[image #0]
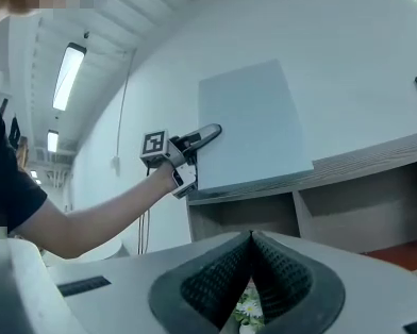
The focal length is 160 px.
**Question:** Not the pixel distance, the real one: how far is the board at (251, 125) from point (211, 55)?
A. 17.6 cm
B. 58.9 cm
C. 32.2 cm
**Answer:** B. 58.9 cm

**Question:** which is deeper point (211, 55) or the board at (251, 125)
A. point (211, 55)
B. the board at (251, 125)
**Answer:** A. point (211, 55)

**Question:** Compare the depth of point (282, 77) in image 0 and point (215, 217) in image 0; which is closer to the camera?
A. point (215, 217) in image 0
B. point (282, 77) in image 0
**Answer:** B. point (282, 77) in image 0

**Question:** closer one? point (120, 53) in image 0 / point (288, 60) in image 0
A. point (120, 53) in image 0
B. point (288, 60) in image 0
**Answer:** B. point (288, 60) in image 0

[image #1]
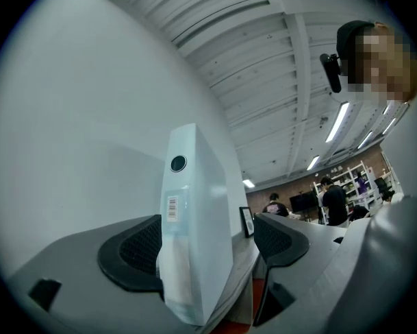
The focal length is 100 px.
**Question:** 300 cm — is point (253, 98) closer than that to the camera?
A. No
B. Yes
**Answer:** B. Yes

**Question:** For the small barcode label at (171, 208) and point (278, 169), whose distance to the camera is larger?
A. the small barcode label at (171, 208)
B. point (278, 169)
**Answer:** B. point (278, 169)

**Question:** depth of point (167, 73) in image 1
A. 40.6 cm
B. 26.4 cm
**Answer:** A. 40.6 cm

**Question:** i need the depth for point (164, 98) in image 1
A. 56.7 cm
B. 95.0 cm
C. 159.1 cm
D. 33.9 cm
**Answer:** D. 33.9 cm

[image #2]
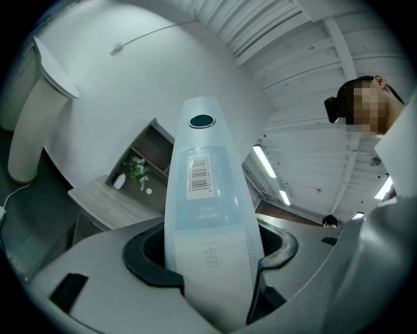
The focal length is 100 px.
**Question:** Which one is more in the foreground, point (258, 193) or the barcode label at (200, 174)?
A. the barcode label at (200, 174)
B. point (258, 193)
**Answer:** A. the barcode label at (200, 174)

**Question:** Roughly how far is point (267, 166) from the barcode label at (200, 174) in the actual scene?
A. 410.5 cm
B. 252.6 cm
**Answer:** B. 252.6 cm

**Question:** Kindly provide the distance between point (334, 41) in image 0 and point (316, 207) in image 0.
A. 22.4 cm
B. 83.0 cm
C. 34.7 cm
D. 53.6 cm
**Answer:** D. 53.6 cm

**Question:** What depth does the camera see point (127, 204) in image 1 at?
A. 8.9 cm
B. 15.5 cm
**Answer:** B. 15.5 cm

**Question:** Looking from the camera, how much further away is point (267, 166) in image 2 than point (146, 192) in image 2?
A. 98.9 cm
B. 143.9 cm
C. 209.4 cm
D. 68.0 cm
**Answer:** B. 143.9 cm

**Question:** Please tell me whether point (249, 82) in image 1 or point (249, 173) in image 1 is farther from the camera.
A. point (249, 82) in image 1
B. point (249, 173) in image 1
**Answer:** B. point (249, 173) in image 1

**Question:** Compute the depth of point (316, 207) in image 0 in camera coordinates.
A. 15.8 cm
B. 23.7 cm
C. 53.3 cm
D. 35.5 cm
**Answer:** D. 35.5 cm

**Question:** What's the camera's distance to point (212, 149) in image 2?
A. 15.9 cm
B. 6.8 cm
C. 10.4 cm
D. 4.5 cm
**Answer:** C. 10.4 cm

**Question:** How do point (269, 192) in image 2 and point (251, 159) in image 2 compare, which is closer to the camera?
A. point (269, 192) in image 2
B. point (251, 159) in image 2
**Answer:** B. point (251, 159) in image 2

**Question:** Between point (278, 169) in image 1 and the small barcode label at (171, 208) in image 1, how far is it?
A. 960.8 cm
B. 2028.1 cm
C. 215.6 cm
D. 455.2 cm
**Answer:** D. 455.2 cm

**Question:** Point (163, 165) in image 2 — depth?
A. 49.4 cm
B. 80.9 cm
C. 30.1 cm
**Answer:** B. 80.9 cm

